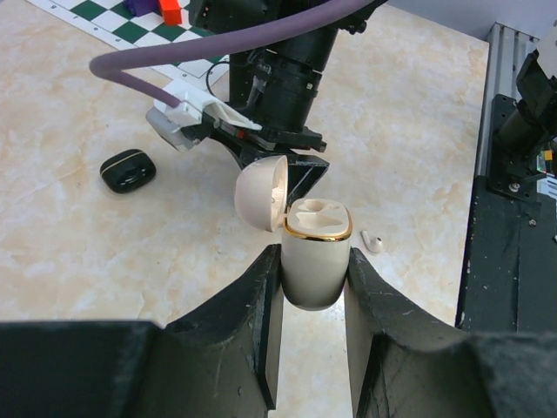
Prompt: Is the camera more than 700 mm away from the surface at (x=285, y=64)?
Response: no

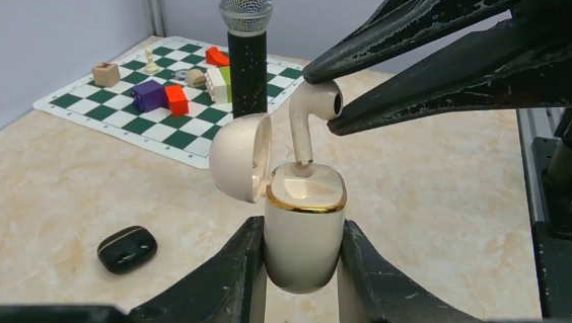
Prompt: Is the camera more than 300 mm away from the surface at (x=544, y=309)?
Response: yes

